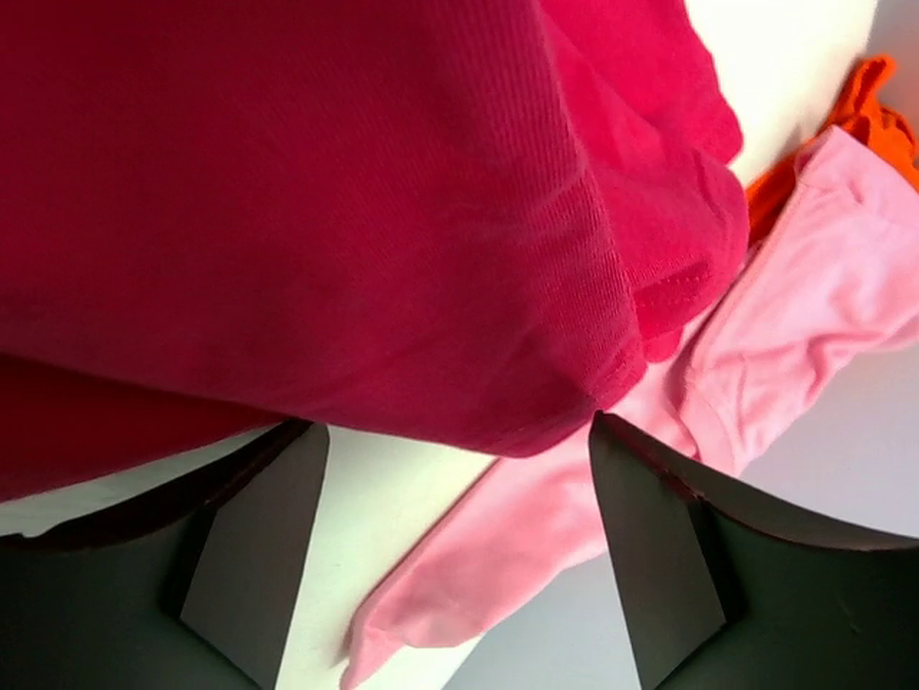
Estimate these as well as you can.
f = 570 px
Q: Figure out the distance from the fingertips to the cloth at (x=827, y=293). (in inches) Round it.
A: Right now, the cloth at (x=827, y=293) is 10 inches from the gripper tips.
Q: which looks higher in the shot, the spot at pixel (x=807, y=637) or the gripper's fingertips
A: The gripper's fingertips are higher in the shot.
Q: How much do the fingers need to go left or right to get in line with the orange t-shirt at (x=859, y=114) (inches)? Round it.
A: The TCP must translate sideways to align with the orange t-shirt, by 9 inches to the right.
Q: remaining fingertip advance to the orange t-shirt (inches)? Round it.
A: For the fingertips to be even with the orange t-shirt, the arm must advance 8 inches.
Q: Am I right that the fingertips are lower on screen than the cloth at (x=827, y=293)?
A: Yes.
